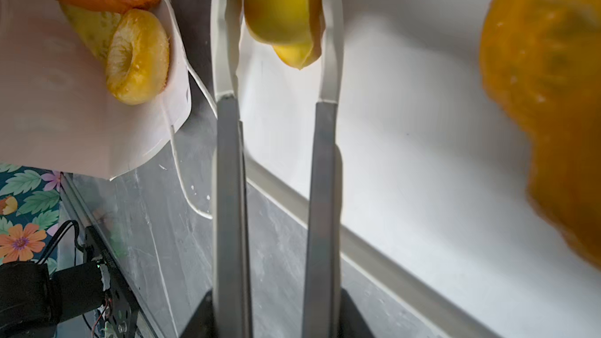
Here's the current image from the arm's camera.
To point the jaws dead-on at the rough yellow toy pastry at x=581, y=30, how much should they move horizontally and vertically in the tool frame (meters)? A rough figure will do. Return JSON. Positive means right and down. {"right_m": 0.08, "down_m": -0.07}
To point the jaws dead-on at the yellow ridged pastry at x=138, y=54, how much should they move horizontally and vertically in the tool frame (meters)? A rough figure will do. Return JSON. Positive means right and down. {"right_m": -0.11, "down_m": -0.03}
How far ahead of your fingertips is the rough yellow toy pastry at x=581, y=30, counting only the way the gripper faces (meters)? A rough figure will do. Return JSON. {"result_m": 0.02}
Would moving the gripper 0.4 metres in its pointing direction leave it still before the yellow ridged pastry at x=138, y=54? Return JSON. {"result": false}
